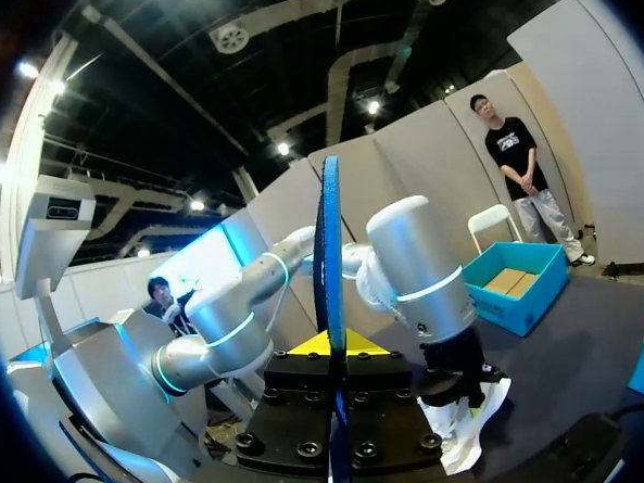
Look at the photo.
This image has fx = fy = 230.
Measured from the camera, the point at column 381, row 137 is 1.89 metres away.
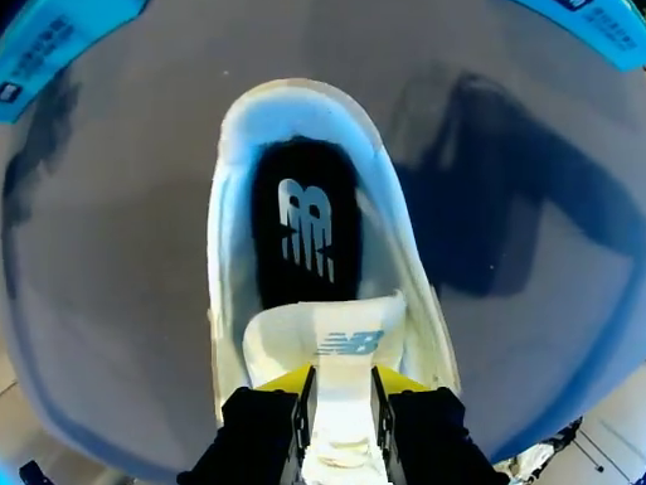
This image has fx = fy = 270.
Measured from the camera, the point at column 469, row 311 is 0.19 metres away.
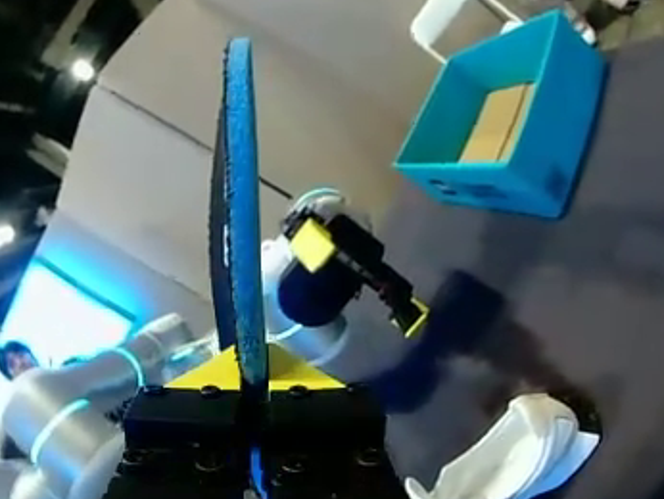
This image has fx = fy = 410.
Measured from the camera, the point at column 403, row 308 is 0.33 metres away.
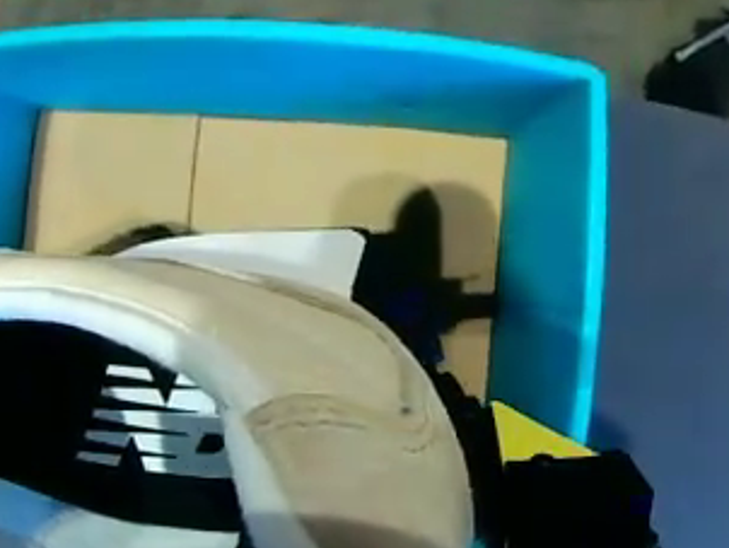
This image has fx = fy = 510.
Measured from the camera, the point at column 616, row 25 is 1.08 metres away.
